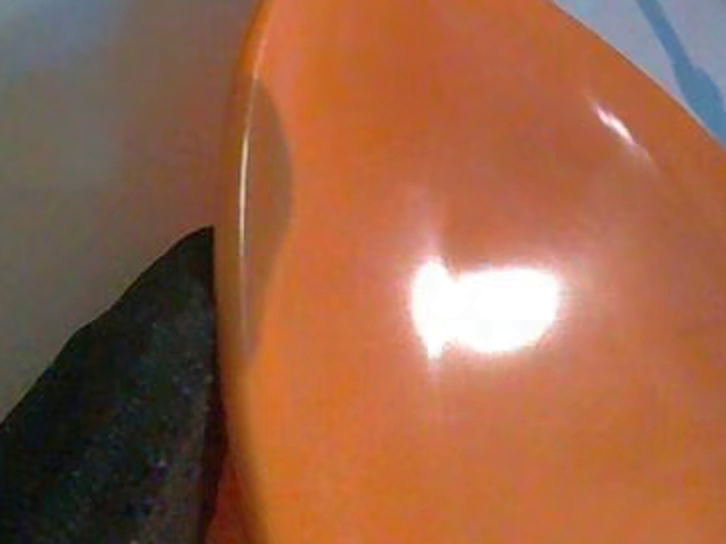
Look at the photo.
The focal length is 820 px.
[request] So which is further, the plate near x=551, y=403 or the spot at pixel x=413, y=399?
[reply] plate near x=551, y=403
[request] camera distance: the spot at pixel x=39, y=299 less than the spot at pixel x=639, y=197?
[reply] yes
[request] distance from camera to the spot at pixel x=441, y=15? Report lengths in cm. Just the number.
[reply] 15.3
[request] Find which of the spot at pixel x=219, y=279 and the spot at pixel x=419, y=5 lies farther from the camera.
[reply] spot at pixel x=419, y=5
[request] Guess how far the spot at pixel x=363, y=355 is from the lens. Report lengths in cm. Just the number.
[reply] 12.4
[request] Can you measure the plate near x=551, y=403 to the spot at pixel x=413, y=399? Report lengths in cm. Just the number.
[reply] 4.0
